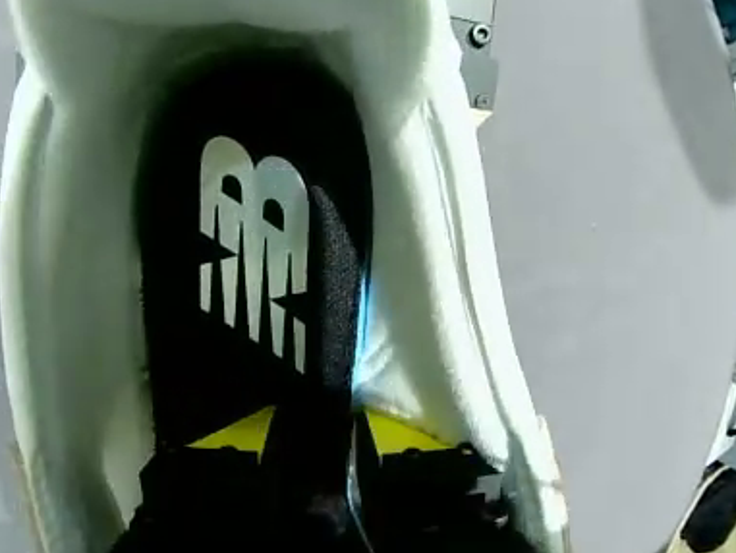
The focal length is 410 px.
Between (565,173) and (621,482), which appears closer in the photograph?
(565,173)

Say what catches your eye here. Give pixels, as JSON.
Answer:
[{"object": "black insole", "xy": [248, 227]}]

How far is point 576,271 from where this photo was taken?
171mm

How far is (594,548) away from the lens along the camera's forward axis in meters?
0.208

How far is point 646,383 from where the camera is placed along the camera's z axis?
19.4 cm

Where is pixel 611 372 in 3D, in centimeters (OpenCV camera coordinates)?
(12.9, 5.1, 18.5)

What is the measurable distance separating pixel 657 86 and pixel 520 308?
0.164 meters

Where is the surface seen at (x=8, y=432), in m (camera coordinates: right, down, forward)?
(-0.157, 0.072, 0.119)

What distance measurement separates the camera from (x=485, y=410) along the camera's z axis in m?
0.081

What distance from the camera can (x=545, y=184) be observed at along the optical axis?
16.2 cm

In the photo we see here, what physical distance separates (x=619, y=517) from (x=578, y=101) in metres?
0.265

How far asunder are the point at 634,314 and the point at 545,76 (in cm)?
12.9

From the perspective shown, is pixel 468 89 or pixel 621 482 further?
pixel 621 482

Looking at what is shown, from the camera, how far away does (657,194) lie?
0.181m

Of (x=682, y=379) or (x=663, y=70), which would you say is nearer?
(x=663, y=70)

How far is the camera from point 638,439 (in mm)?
200

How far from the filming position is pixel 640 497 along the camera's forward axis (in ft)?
0.699

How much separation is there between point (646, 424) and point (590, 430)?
0.187 feet
